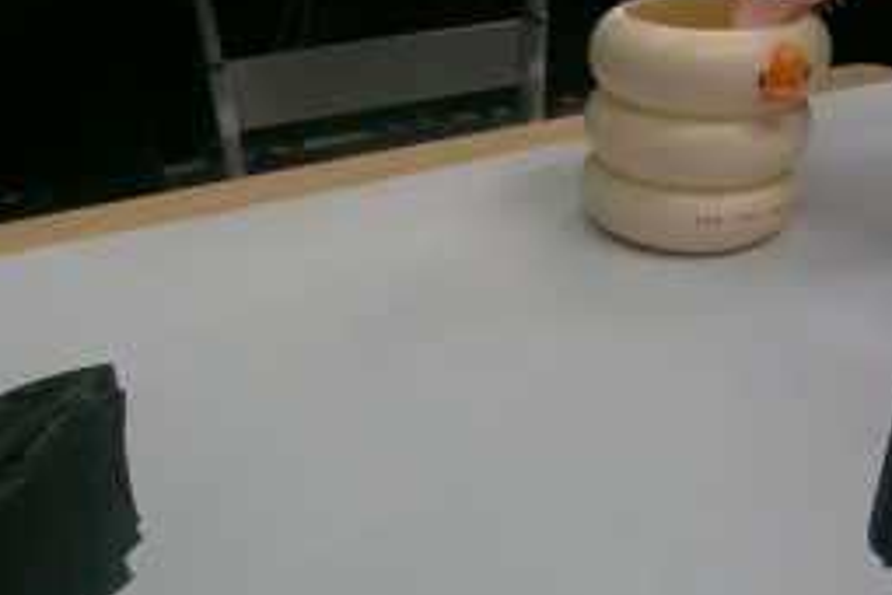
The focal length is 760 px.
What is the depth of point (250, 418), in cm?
26.9
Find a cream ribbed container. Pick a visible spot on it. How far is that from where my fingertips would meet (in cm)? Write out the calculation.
Where the fingertips would meet: at (499, 415), depth ≈ 11.2 cm
Cream ribbed container: at (694, 110), depth ≈ 31.2 cm
Ahead = object depth - fingertip depth = 31.2 - 11.2 = 20.0 cm
Right of the fingertips ≈ 10.0 cm
Down from the fingertips ≈ -11.4 cm
Straight-line distance = √(ahead² + right² + down²) = √(20.0² + 10.0² + (-11.4)²) = 25.1 cm
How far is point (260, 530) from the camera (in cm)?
22.6
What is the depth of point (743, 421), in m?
0.257
